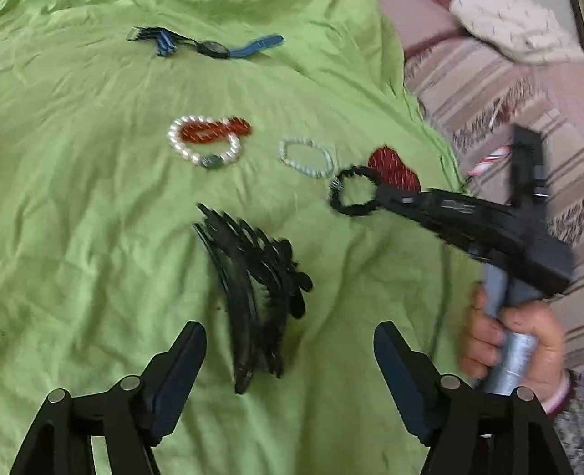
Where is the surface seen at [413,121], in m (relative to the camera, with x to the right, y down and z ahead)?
(0.243, -0.235, 0.493)

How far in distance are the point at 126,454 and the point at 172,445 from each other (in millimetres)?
76

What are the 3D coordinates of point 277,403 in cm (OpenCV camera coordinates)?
(-0.8, 9.2, 13.5)

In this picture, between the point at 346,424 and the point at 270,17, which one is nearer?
the point at 346,424

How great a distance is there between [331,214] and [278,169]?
63mm

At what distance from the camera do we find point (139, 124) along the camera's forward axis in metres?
0.190

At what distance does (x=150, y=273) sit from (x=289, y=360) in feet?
0.312

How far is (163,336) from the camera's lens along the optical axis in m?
0.129

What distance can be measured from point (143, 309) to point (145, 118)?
0.159m

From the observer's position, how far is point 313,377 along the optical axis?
154mm

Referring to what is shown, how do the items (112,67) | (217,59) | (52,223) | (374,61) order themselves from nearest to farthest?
1. (52,223)
2. (112,67)
3. (217,59)
4. (374,61)

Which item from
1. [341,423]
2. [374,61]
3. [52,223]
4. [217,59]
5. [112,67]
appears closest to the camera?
[52,223]

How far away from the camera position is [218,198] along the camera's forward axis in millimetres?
198

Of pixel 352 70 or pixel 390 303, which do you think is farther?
pixel 352 70

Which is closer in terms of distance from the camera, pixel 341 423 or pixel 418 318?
pixel 341 423

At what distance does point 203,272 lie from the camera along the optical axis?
0.162 m

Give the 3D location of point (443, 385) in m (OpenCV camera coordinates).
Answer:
(0.047, 0.045, 0.068)

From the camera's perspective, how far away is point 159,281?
0.145m

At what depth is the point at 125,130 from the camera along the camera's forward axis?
0.180 m

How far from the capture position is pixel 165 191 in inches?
6.99

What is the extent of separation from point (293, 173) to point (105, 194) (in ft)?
0.540

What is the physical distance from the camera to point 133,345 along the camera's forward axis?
11.8 cm

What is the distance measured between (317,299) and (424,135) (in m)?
0.463
